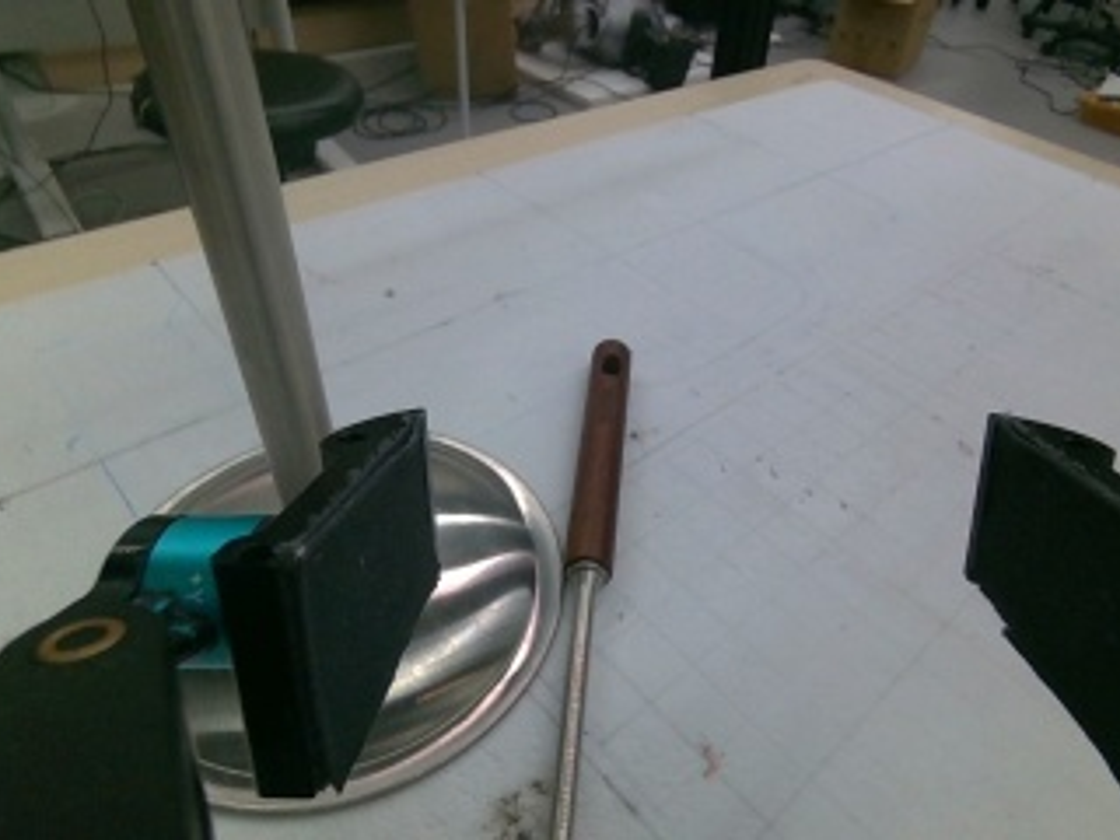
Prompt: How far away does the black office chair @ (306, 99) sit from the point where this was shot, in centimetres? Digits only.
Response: 109.3

